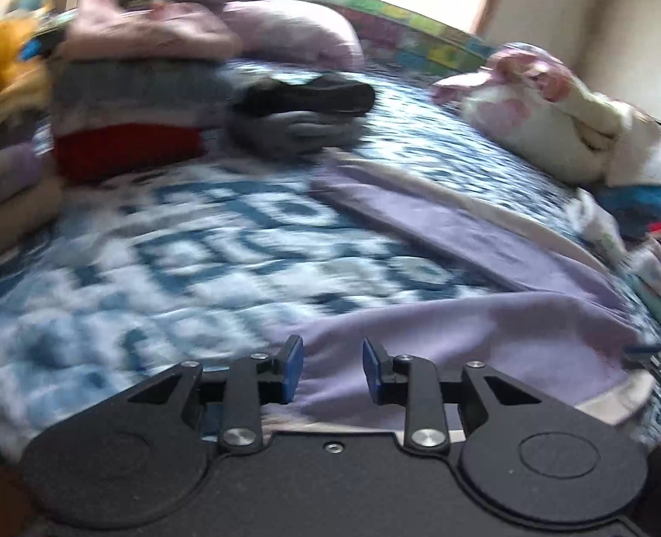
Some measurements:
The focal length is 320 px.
1. What distance is point (243, 40) from the camera at? Use m. No need to be exact. Digits only.
0.97
2. what is distance of point (377, 518) to the camera
Use m. No need to be exact. Digits only.
0.04
3. what depth is point (541, 42) at
Use m. No need to be exact. Digits only.
1.25
4. Looking at this photo, is point (84, 289) farther from the camera than point (234, 218)? Write 1 for yes and 0 for no.
0
5. how far away is point (70, 284) from the camera in this shot
Use m. No need to be exact. Digits only.
0.19
6. Less than 0.52 m from the camera: is that where point (375, 12) is? Write 1 for yes and 0 for no.
0
